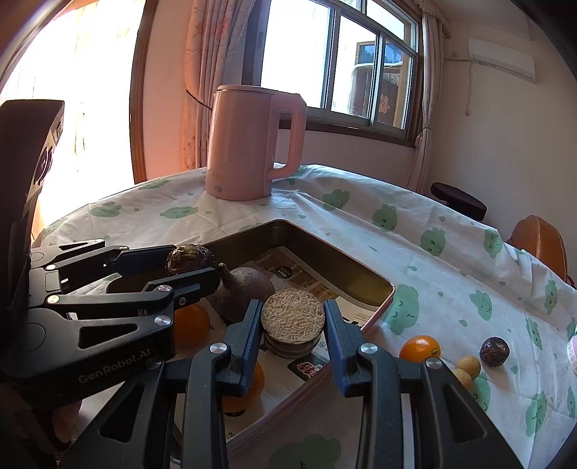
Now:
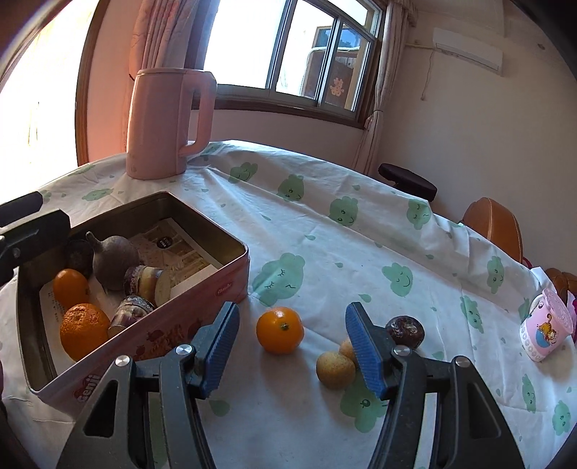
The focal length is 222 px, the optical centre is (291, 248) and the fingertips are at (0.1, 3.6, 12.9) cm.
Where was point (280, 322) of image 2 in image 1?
[430, 349]
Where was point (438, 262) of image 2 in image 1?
[508, 288]
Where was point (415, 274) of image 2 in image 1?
[492, 300]
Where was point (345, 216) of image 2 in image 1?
[434, 246]
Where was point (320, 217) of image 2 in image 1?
[414, 247]
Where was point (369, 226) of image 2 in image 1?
[454, 256]
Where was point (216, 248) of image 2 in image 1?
[340, 279]
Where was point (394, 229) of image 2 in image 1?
[475, 259]
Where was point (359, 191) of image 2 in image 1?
[444, 222]
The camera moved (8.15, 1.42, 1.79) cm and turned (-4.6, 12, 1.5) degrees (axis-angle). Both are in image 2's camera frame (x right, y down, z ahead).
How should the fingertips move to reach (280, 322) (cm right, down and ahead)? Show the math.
Match in image 1: (430, 349)
Lens distortion: too large to triangulate
Estimated depth ≈ 13.2 cm
Right of the camera ≈ -0.6 cm
Down from the camera ≈ 4.6 cm
Offset = (right, down, depth) - fingertips = (-0.6, 4.6, 13.2) - (0.1, 3.6, 12.9) = (-0.7, 1.0, 0.3) cm
Would closing now pinch that exact spot? yes
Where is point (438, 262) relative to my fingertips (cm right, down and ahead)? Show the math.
Match in image 1: (508, 288)
Lens distortion: too large to triangulate
Estimated depth ≈ 27.5 cm
Right of the camera ≈ 21.8 cm
Down from the camera ≈ 2.1 cm
Offset = (right, down, depth) - fingertips = (21.8, 2.1, 27.5) - (0.1, 3.6, 12.9) = (21.7, -1.5, 14.6) cm
Would closing now pinch that exact spot? no
